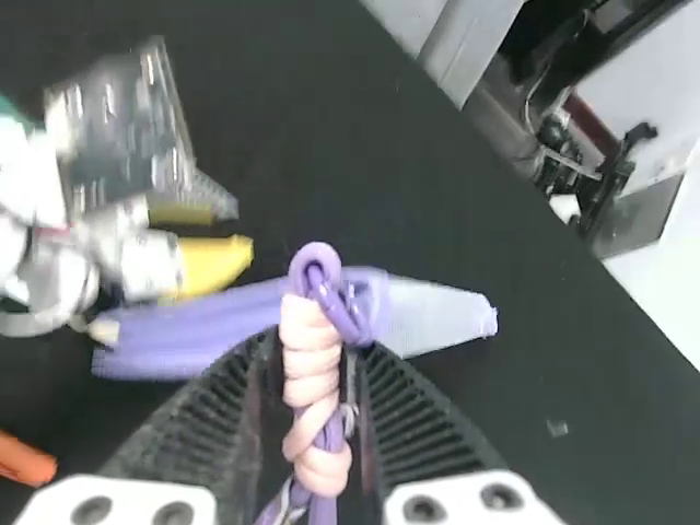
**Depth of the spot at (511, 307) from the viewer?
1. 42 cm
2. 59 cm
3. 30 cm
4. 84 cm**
1. 42 cm

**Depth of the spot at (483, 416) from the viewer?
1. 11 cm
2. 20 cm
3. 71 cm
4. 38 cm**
4. 38 cm

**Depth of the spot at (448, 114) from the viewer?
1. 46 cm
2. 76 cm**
1. 46 cm

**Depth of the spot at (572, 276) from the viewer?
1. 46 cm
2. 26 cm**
1. 46 cm

